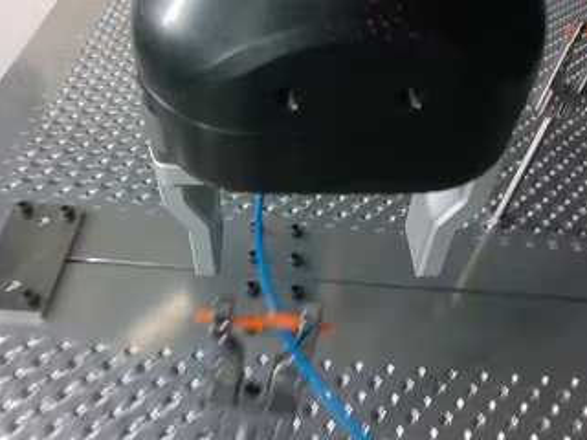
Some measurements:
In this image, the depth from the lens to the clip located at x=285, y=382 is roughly 18.5 centimetres.
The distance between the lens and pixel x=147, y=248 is 39.9 centimetres.
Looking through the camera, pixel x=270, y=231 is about 42.6 centimetres away.
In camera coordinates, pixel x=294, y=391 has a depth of 18.6 centimetres.
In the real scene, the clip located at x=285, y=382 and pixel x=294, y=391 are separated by 0.5 centimetres, point to point.
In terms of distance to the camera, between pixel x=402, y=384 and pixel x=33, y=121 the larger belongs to pixel x=33, y=121.
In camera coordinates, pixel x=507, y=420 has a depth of 33.4 centimetres.
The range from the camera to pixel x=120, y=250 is 39.4 centimetres.
